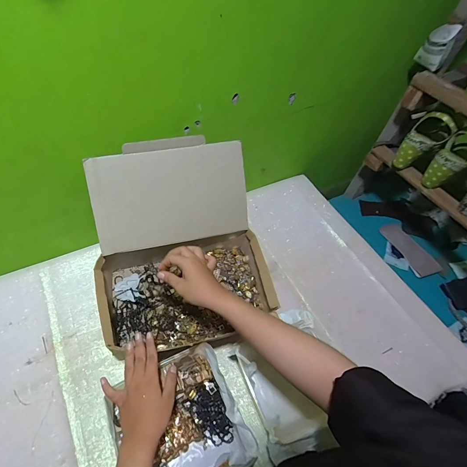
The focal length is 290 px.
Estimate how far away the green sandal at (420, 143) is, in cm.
69.8
